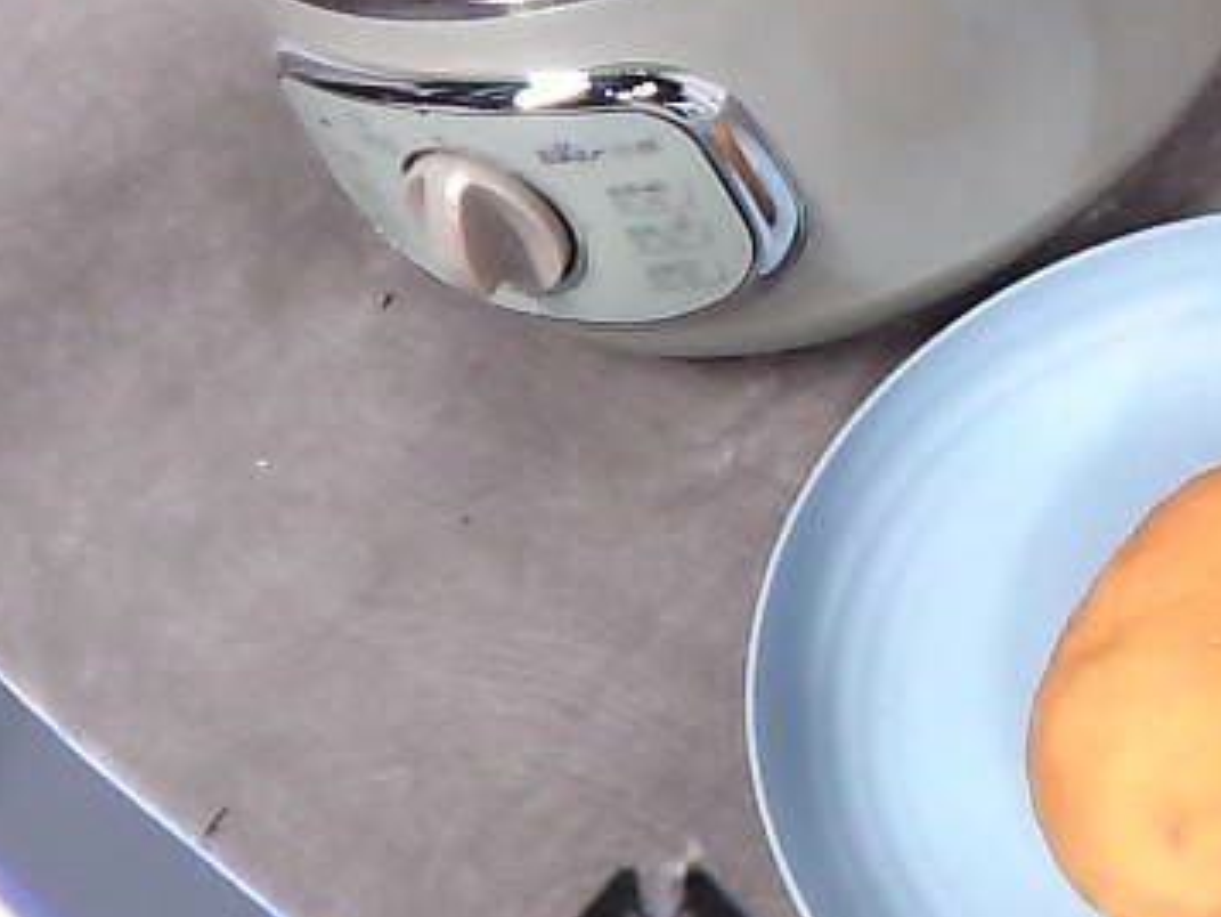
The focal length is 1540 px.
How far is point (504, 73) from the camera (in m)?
0.293
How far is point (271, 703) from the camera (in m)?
0.406
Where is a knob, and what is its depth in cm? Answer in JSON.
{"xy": [490, 230], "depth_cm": 32.1}
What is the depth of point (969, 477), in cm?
35.1
